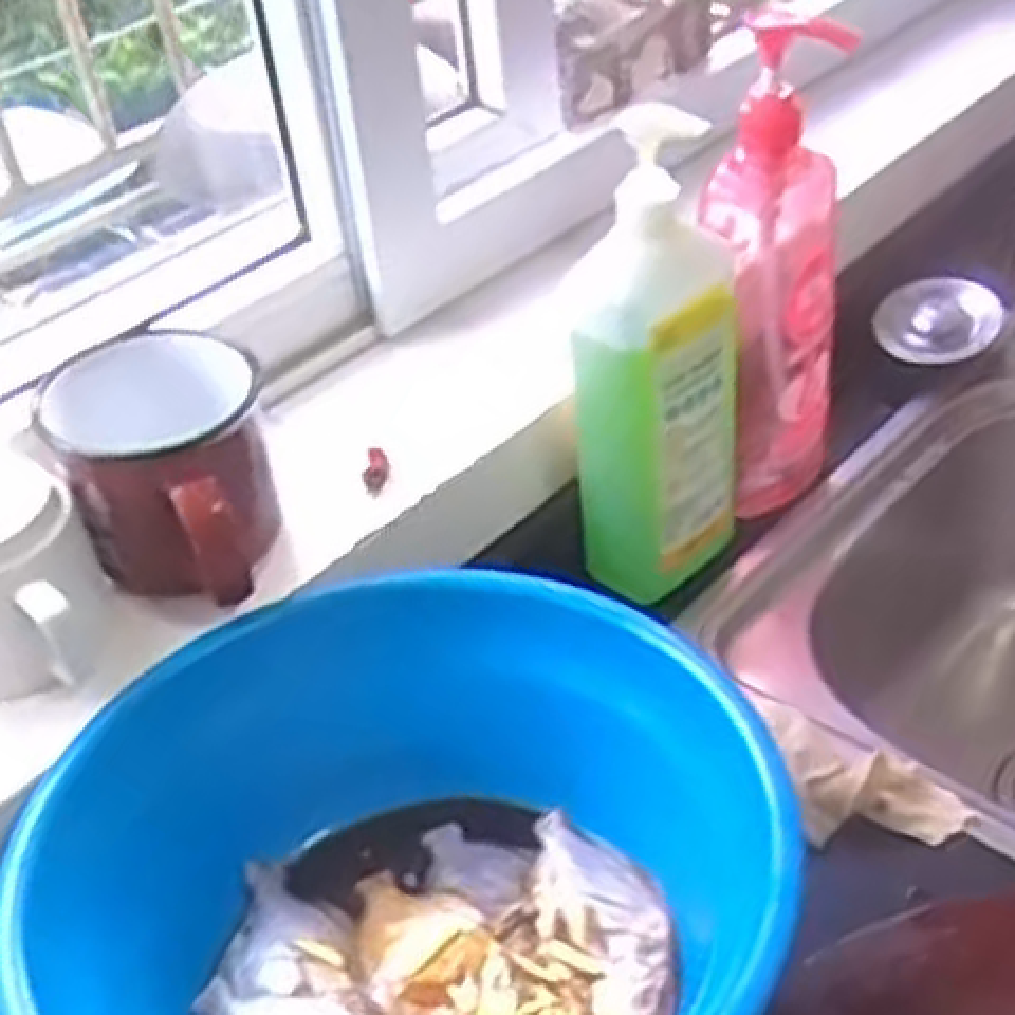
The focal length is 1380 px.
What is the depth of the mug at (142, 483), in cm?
62.3
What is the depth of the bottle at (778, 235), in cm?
75.2
